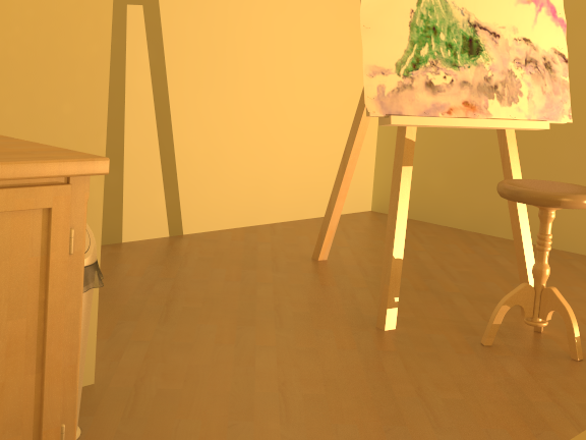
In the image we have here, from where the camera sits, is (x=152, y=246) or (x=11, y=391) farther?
(x=152, y=246)

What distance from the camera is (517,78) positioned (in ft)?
11.2

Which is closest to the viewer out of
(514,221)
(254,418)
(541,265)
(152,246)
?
(254,418)

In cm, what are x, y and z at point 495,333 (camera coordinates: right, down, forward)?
(68, 38, 303)

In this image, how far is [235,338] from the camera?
9.71 feet

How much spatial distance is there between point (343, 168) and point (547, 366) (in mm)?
1420

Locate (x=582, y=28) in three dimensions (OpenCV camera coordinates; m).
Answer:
(1.51, -1.00, 4.56)

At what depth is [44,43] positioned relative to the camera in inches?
87.1

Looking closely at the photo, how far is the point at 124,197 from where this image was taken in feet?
13.9

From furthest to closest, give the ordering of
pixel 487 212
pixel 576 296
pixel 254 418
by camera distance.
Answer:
pixel 487 212 > pixel 576 296 > pixel 254 418

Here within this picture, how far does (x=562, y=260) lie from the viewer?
14.8ft

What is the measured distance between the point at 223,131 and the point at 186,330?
1.77 m

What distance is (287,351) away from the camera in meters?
2.86

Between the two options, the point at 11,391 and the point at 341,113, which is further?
the point at 341,113

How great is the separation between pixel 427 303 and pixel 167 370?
4.13 feet

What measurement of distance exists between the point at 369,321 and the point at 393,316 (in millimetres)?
112

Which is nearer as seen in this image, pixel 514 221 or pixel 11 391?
pixel 11 391

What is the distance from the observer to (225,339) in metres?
2.94

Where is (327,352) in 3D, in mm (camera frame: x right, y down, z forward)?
(109, 416, 2872)

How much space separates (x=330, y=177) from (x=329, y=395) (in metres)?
2.86

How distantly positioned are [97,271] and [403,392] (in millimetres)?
963

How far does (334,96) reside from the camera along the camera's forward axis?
518 cm

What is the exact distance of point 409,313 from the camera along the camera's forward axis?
3.38 meters
